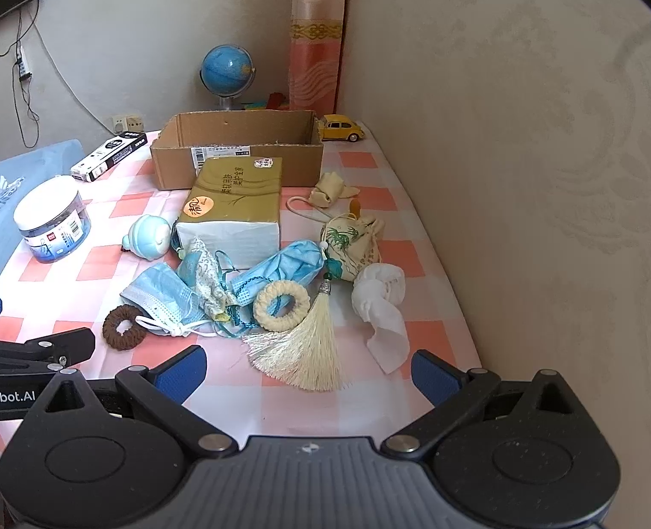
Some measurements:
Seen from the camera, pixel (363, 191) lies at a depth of 16.9 inches.
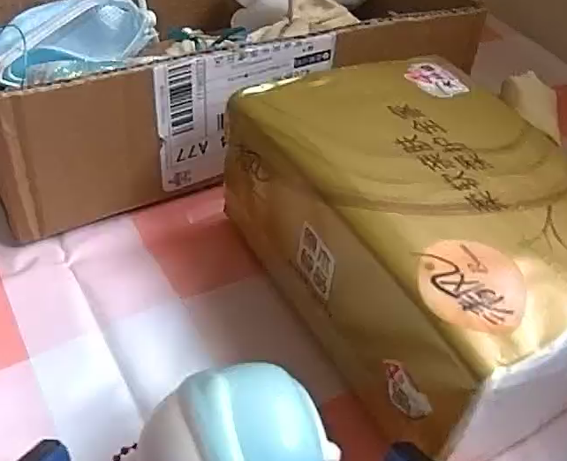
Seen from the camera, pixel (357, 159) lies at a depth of 7.7 inches.
